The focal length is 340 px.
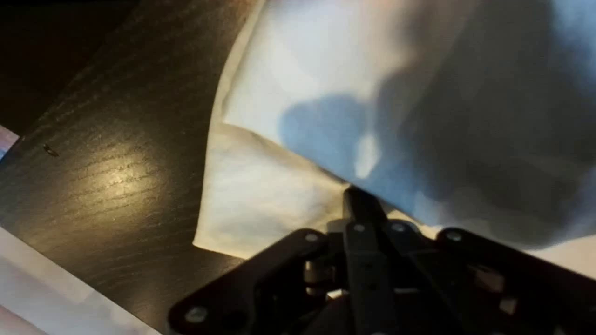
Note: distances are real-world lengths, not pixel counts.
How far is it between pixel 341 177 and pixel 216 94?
66 mm

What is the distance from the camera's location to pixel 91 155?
19.5 centimetres

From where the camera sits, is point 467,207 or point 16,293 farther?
point 16,293

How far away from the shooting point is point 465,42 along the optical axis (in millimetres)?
115

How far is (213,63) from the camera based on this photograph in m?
0.142

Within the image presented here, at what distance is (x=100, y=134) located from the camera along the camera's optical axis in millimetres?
182

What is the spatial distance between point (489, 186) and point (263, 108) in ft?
0.332

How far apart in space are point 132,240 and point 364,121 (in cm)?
19.2

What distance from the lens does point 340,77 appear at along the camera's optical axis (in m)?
0.128

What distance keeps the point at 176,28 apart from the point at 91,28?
0.040 metres

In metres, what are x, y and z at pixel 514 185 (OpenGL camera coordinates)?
(0.090, -0.007, -0.143)

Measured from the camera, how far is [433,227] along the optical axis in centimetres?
16.2

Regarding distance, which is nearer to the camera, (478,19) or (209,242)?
(478,19)

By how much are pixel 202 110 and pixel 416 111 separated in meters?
0.094

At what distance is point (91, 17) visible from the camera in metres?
0.142

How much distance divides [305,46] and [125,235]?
0.193m

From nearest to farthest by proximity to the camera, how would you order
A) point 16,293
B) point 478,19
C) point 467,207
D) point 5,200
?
point 478,19 → point 467,207 → point 5,200 → point 16,293

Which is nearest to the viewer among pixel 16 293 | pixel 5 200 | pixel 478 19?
pixel 478 19

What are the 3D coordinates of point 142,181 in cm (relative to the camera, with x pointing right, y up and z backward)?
(-9.2, -0.7, -19.9)

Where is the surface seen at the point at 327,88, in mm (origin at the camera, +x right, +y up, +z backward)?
(11, 31, -131)

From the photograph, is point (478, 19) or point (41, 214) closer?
point (478, 19)

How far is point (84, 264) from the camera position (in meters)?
0.279

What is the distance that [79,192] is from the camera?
21.9cm
